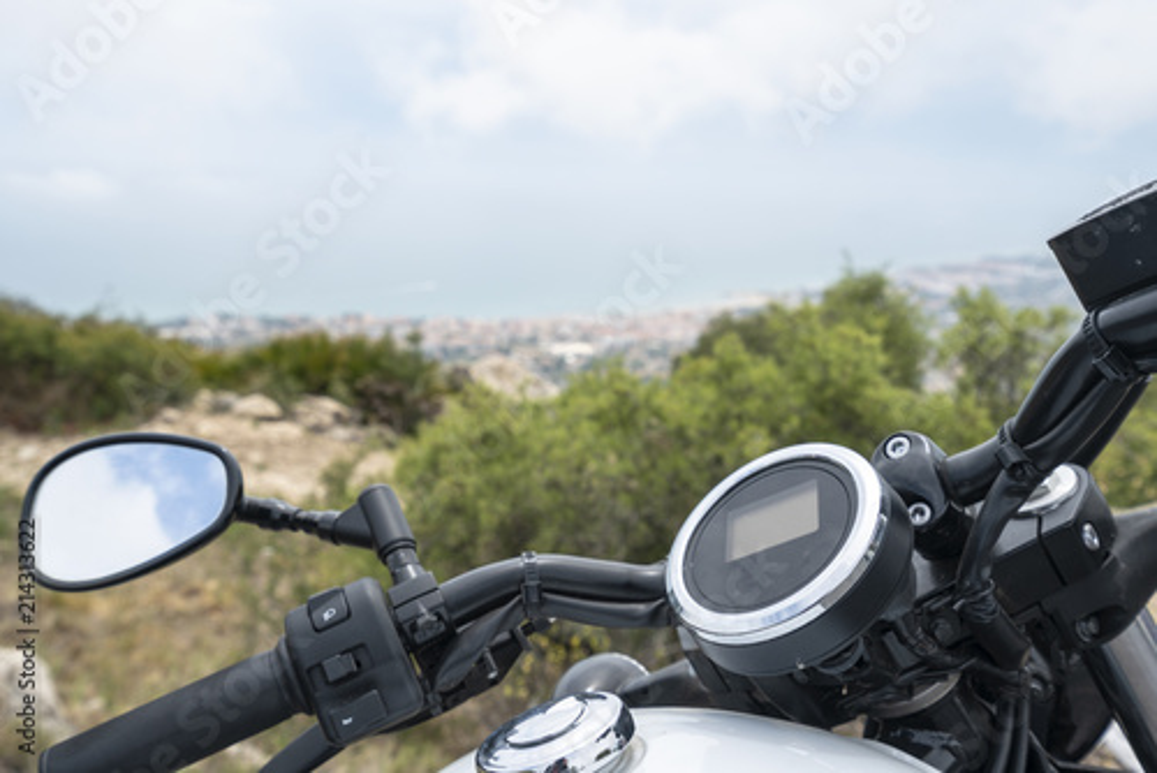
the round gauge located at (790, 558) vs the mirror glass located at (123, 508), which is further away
The mirror glass.
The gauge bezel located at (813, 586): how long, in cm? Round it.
11 cm.
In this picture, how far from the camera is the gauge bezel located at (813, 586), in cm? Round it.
70 cm.
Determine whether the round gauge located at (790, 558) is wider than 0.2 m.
No.
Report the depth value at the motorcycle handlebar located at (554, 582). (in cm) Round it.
80 cm.
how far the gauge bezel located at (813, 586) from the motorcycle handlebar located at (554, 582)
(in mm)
158 mm.
